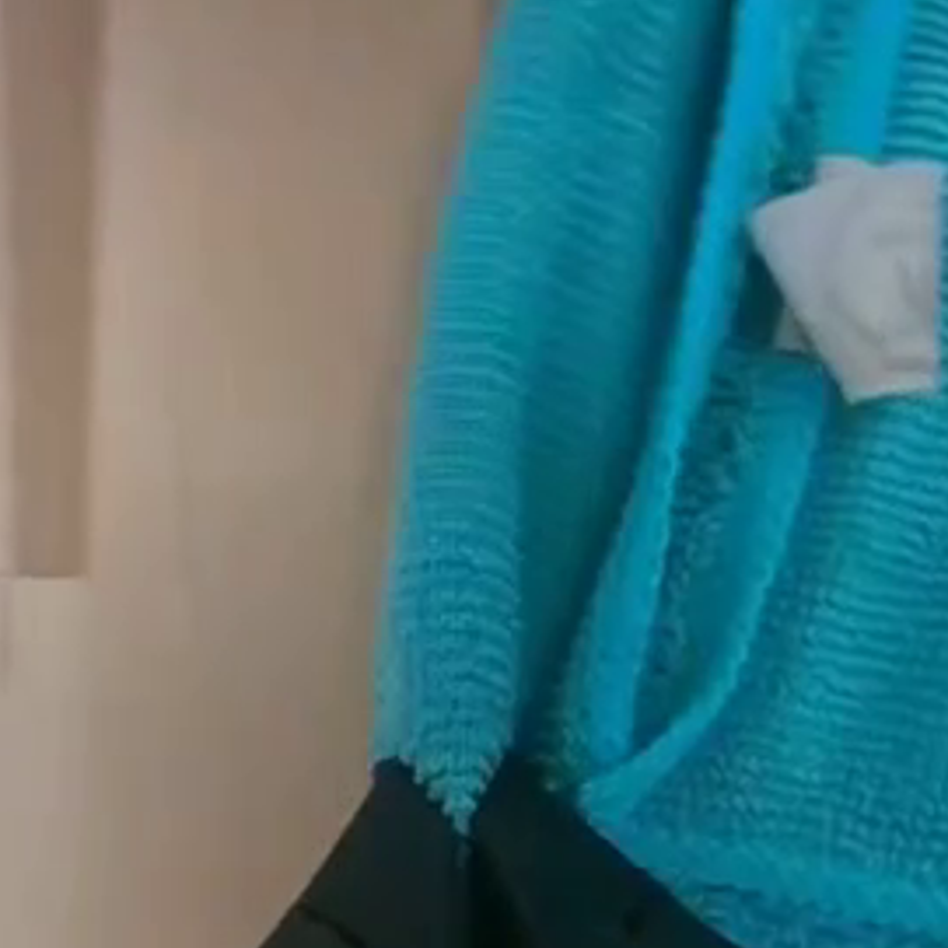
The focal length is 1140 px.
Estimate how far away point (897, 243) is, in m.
0.105
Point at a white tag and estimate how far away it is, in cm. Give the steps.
Location: (855, 271)
Edge pixels: (841, 389), (850, 155)
Size in the image = √((850 − 841)² + (389 − 155)²) = 234 px
True size ≈ 2.2 cm
Depth = focal length × true size ÷ size in the image = 1140 × 2.2 ÷ 234 = 10.7 cm
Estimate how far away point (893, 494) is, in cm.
10.7
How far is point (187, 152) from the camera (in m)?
0.116
